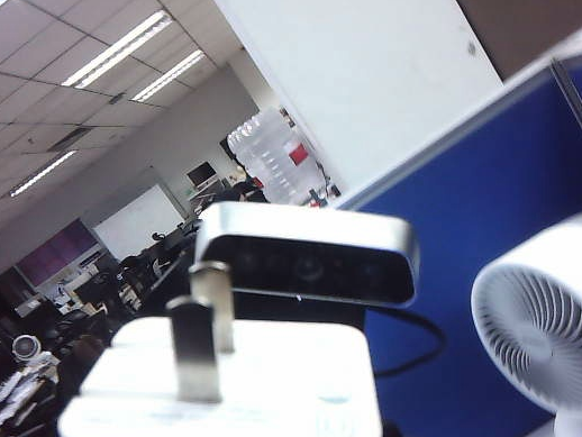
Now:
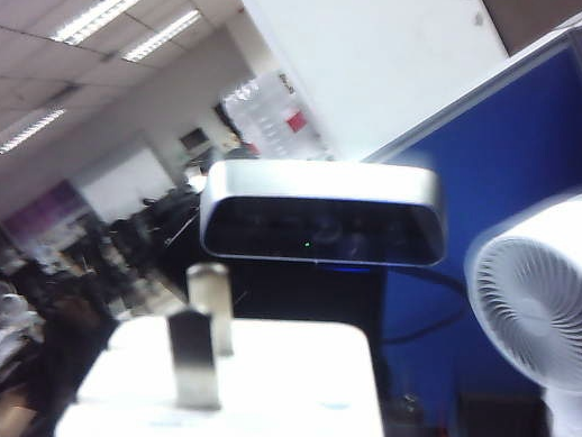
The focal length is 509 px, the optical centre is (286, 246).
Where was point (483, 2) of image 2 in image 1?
[474, 31]
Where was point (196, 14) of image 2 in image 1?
[199, 53]
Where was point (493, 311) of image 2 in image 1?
[495, 338]
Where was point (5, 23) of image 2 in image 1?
[15, 71]
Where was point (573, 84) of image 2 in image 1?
[559, 113]
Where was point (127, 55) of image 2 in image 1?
[134, 96]
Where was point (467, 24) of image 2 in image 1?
[460, 53]
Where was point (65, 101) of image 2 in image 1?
[75, 143]
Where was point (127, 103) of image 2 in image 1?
[135, 142]
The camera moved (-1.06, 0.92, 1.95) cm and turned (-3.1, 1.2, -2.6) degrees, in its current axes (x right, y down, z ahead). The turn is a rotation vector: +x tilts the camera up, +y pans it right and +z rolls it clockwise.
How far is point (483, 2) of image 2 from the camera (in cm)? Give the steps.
In image 1: (474, 31)
Lens distortion: small
Corrected for the turn = (474, 31) rotated by (3.1, -1.2, 2.6) degrees = (477, 8)
Parallax in x = 477 - 483 = -6 px, too small to triangulate
Depth ≈ 202.6 cm
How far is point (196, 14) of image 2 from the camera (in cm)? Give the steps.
In image 1: (199, 53)
Lens distortion: small
Corrected for the turn = (199, 53) rotated by (3.1, -1.2, 2.6) degrees = (196, 16)
Parallax in y = 16 - 14 = 2 px, too small to triangulate
Depth ≈ 527.9 cm
